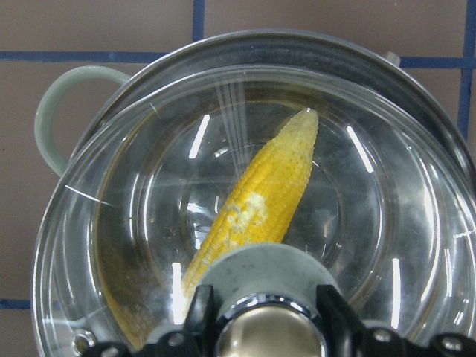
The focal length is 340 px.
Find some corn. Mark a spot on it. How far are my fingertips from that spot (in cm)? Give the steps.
Where the fingertips would meet: at (265, 305), depth ≈ 16.0 cm
Corn: at (256, 212), depth ≈ 22.7 cm
Ahead = object depth - fingertip depth = 22.7 - 16.0 = 6.7 cm
Right of the fingertips ≈ -0.1 cm
Down from the fingertips ≈ -3.6 cm
Straight-line distance = √(ahead² + right² + down²) = √(6.7² + (-0.1)² + (-3.6)²) = 7.6 cm
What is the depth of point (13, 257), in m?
0.34
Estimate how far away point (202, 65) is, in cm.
18.6
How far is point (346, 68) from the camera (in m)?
0.19
